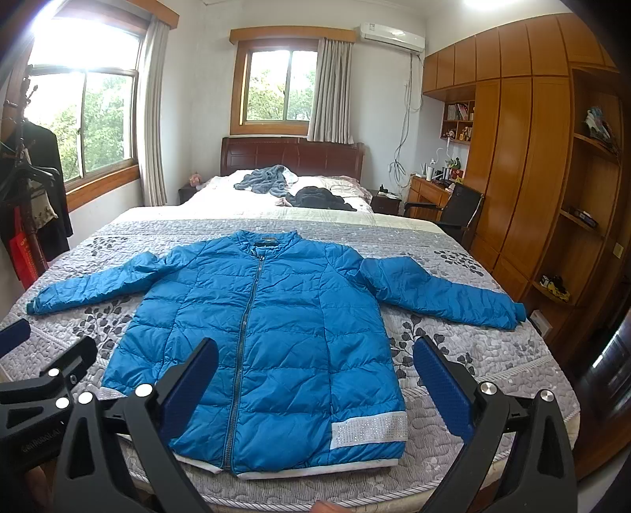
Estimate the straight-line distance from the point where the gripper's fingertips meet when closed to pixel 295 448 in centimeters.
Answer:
19.2

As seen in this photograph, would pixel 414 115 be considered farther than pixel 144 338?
Yes

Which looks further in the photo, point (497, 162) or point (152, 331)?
point (497, 162)

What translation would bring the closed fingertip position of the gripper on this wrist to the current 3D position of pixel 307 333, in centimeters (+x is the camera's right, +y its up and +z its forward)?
(-1.2, -6.3, 24.4)

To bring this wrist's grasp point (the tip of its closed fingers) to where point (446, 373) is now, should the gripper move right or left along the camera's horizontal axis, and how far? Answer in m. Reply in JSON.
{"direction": "right", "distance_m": 0.054}

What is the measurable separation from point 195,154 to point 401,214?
2916 millimetres

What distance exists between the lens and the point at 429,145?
2.777 metres

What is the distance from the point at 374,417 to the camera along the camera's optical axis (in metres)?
0.256

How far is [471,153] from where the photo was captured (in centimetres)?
164.5

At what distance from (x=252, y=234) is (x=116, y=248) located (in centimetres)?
47.6

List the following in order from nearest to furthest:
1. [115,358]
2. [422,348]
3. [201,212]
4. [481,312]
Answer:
[422,348] < [115,358] < [481,312] < [201,212]

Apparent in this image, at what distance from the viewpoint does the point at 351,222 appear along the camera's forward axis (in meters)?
0.888

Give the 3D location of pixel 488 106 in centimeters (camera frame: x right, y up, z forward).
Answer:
(143.3, 135.0, 126.1)

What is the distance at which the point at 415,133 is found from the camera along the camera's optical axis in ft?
8.893

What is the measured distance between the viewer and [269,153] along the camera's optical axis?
2.777 meters

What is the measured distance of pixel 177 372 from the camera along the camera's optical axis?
0.081m

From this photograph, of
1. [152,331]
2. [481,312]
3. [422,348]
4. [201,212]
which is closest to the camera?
[422,348]

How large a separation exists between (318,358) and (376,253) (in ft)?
1.384

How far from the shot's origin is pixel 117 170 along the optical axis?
1501 millimetres

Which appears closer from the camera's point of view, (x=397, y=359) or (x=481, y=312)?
(x=397, y=359)

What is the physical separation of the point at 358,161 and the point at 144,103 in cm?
255.7

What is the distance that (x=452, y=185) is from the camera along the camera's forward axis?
2.150 metres

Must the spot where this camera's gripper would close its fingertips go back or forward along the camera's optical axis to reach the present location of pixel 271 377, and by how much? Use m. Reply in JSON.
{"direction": "forward", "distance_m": 0.175}

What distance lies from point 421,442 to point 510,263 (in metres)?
1.616

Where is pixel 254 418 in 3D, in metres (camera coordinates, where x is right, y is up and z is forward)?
(-0.074, -0.182, 0.252)

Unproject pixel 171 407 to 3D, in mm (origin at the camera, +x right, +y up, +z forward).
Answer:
(-51, -49, 66)

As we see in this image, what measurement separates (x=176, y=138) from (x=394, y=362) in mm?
3211
